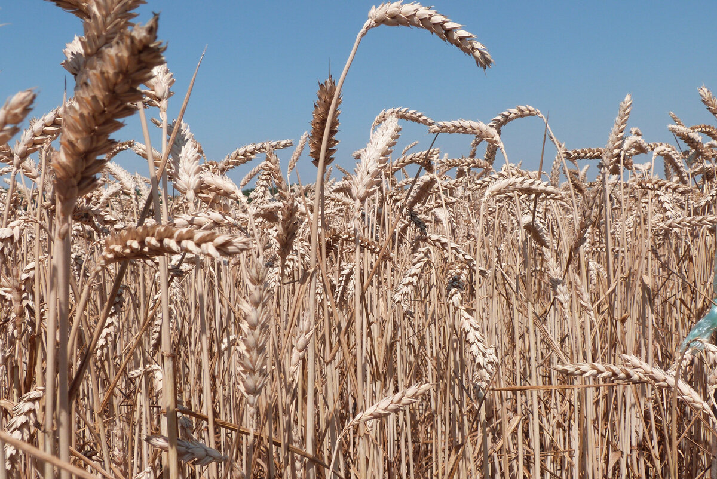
The distance between the lens and the drooping wheat ear @ (x=101, y=107) is twenty-eight centimetres.
The golden wheat ear @ (x=321, y=122) lies at a distance from the drooping wheat ear @ (x=101, y=107) of about twenty-six centimetres.
Seen from the camera, the golden wheat ear @ (x=321, y=122) lies at a depth of fifty-two centimetres.
Taking depth into account, point (x=107, y=72) and point (x=148, y=52) are two centimetres apart.
As far as I can tell, point (x=107, y=72) is twenty-seven centimetres from the camera.
